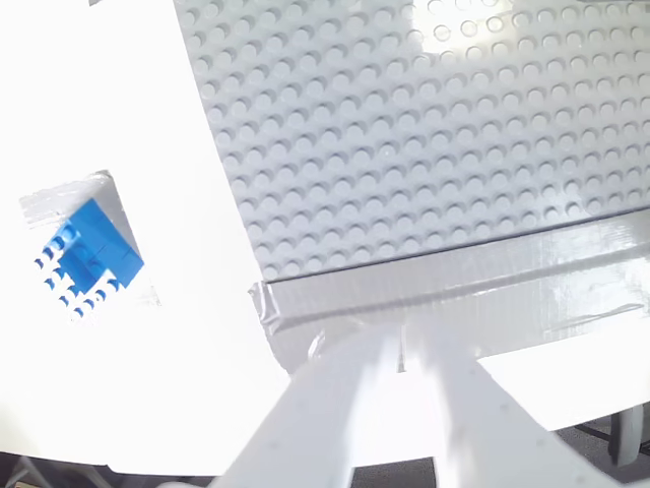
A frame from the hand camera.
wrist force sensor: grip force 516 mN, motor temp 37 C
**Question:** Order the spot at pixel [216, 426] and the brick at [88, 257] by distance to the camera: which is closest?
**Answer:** the brick at [88, 257]

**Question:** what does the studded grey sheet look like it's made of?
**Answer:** It looks like molded plastic.

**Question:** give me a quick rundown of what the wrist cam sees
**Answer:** A white table with a grey studded baseplate on it, and a wide strip of silvery tape along the plate's near edge. Off to the left there's a small cluster of blue and white toy bricks on another bit of tape. The pale, blurry gripper fingers come in from the bottom, and the lighting is very bright.

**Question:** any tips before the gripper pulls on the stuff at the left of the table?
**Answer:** Pull gently, it may be taped down.

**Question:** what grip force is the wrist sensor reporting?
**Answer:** 516 mN

